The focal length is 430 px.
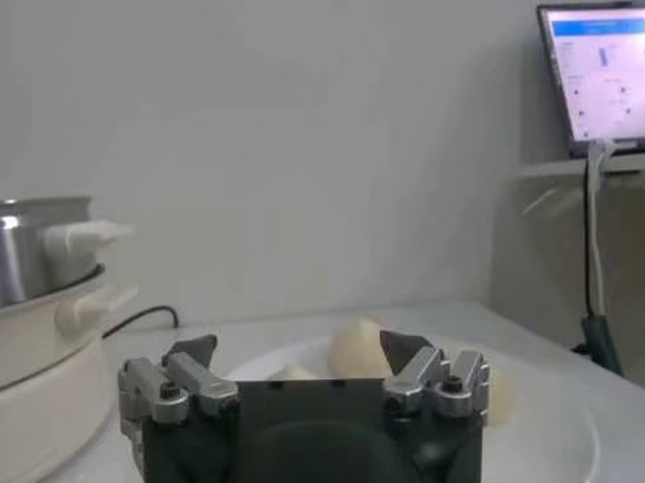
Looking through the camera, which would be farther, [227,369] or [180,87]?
[180,87]

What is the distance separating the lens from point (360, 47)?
2.354ft

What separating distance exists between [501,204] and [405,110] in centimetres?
24.1

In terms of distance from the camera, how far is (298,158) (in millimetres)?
715

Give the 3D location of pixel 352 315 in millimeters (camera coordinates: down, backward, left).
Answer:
(122, -716, -48)

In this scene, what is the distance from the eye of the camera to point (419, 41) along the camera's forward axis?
2.418 feet

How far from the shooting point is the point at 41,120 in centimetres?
62.3

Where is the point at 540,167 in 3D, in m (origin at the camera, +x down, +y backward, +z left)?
(-0.114, -0.696, -0.334)

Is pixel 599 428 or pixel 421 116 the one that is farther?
pixel 421 116

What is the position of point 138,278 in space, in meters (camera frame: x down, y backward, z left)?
(0.061, -0.681, 0.300)

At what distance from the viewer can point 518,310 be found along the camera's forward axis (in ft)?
2.700

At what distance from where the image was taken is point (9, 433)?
29.0cm

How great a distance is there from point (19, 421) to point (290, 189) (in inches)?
19.83

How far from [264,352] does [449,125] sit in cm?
49.3

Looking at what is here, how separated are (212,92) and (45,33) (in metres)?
0.256

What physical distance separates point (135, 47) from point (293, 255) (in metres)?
0.406

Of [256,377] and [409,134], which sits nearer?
[256,377]

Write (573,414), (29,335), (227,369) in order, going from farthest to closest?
1. (227,369)
2. (573,414)
3. (29,335)

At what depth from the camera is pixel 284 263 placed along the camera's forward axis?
2.383 feet

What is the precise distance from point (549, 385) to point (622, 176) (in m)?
0.390

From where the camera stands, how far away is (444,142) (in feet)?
2.506

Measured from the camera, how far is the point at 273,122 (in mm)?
700

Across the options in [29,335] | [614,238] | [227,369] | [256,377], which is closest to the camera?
[29,335]
